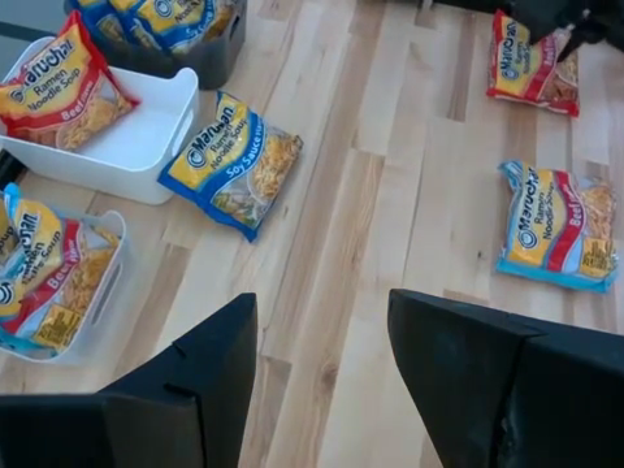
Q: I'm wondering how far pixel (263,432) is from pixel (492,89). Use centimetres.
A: Around 49.0 cm, point to point.
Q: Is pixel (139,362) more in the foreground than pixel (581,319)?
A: Yes
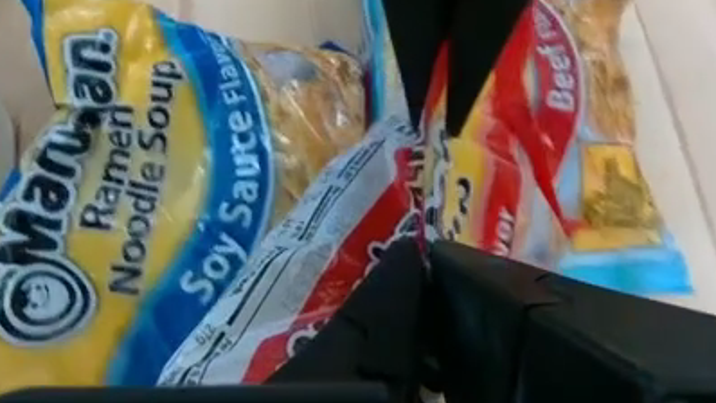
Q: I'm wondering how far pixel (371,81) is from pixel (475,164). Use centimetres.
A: Around 8.7 cm, point to point.
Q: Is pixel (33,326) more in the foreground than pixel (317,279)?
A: No
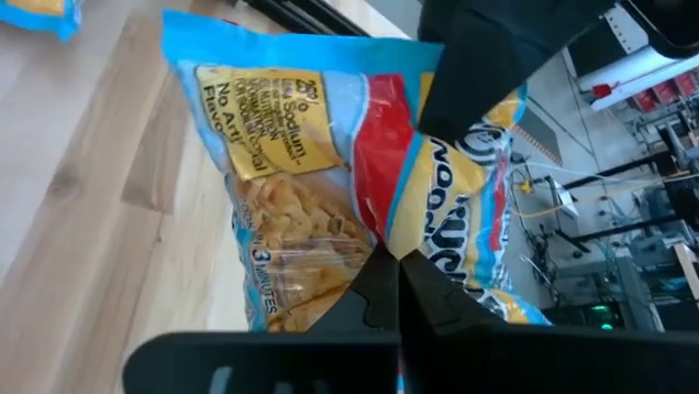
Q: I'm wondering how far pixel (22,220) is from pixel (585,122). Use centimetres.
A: Around 495.4 cm, point to point.
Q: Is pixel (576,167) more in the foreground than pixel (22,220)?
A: No
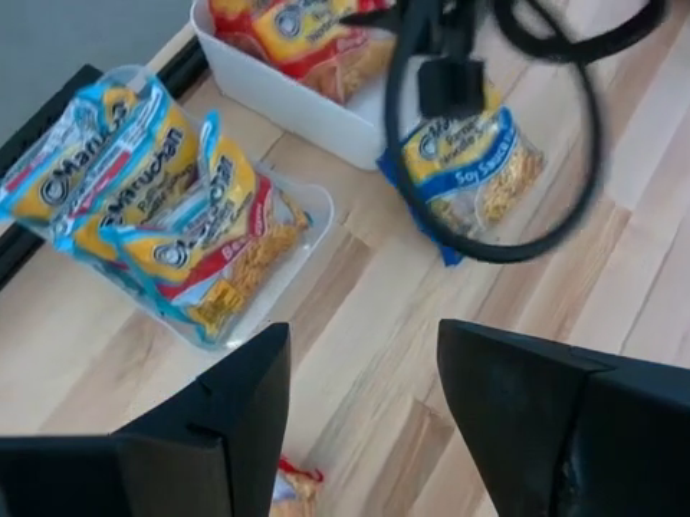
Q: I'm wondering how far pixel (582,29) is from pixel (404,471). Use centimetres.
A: Around 47.7 cm, point to point.
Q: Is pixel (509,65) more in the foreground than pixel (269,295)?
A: No
